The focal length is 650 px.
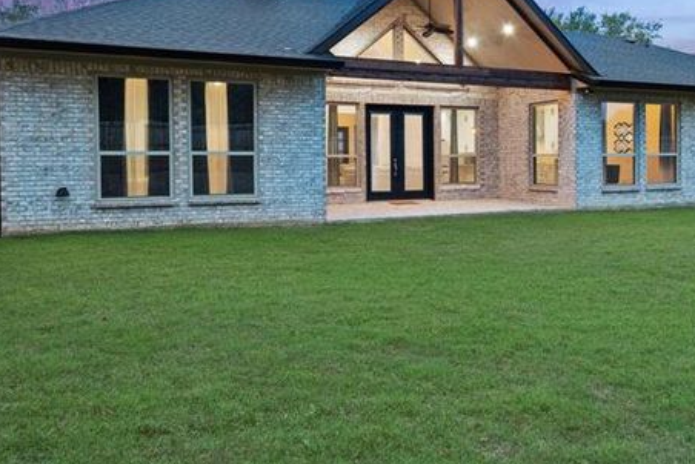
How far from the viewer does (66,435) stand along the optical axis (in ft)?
10.5

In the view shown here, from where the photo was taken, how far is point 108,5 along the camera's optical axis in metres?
12.5

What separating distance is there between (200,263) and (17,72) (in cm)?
506

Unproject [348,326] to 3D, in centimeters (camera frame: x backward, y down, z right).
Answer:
(-489, 68, 3)

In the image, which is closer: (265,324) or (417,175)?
(265,324)

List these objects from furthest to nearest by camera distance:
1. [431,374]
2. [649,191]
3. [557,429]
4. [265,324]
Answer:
[649,191], [265,324], [431,374], [557,429]

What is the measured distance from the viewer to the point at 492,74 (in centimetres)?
1269

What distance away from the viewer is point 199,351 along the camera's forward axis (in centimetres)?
444

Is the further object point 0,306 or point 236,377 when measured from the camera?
point 0,306

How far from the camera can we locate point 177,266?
7.64 metres

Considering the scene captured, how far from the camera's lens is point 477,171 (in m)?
16.6

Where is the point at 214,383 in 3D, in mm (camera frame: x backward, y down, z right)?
(-3801, 812, -701)

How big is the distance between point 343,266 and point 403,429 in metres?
4.37

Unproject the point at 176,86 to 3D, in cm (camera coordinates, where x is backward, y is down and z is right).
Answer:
(-1118, -244, -279)

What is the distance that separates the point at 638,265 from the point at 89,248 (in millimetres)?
6939

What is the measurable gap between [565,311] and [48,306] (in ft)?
13.8

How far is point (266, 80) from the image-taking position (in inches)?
454

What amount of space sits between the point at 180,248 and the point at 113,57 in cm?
364

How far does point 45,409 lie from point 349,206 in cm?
1182

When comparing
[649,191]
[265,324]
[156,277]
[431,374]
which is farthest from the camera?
[649,191]

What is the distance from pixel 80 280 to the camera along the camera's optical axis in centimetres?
695

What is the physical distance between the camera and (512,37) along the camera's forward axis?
13.7m

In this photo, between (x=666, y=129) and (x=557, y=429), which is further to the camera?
(x=666, y=129)
